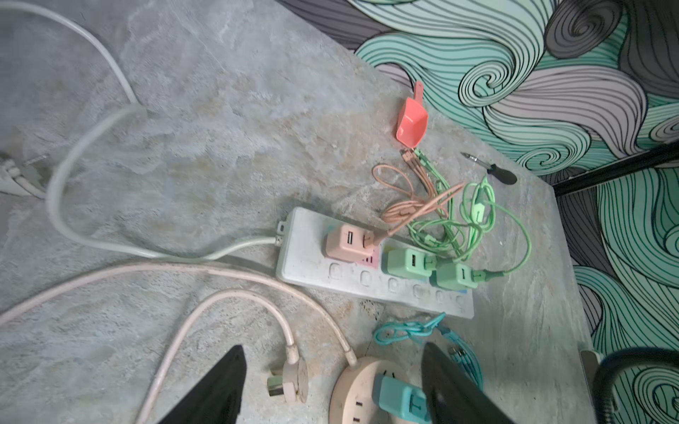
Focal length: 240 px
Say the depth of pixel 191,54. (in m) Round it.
about 0.30m
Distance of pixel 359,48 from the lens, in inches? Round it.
about 19in
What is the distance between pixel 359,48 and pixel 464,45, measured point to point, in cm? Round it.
about 20cm
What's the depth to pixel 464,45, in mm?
about 453mm
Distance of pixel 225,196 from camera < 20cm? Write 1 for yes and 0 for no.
0
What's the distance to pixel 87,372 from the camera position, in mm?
about 183mm
